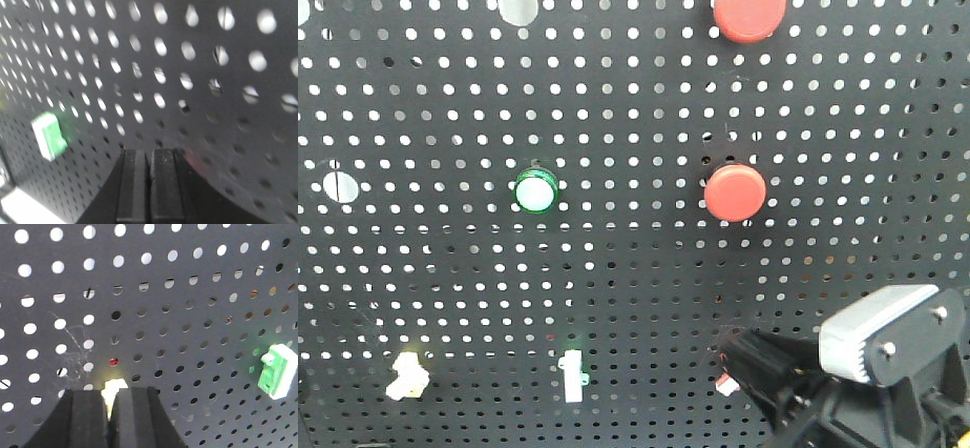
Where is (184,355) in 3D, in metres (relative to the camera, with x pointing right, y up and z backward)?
(0.022, -0.012, -0.230)

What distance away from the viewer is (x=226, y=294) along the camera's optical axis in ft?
0.727

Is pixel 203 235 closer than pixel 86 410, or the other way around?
pixel 86 410

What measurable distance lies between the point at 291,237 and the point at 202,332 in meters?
0.077

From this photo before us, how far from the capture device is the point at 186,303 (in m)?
0.212

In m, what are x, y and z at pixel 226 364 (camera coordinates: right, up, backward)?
(0.053, -0.019, -0.253)

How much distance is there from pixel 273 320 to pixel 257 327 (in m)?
0.013

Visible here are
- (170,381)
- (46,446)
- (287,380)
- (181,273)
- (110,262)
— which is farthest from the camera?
(287,380)

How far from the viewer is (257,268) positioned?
0.730ft

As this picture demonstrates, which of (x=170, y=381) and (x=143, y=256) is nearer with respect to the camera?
(x=143, y=256)

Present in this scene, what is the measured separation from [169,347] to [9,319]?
0.323ft

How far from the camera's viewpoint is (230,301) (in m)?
0.226

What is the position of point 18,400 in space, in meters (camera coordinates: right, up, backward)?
(-0.072, -0.035, -0.191)

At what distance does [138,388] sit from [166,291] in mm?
102

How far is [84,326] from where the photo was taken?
0.187 meters

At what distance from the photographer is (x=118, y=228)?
0.170 metres

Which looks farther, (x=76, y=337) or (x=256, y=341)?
(x=256, y=341)

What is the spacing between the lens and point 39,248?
15.8 centimetres

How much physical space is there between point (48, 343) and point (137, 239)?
71 millimetres

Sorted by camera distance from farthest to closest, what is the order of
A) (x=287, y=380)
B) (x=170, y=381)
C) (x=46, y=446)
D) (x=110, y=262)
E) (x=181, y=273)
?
(x=287, y=380) → (x=170, y=381) → (x=181, y=273) → (x=110, y=262) → (x=46, y=446)

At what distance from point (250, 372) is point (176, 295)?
0.099 metres

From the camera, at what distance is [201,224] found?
19.0cm

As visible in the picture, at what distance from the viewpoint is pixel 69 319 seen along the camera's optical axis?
182 millimetres
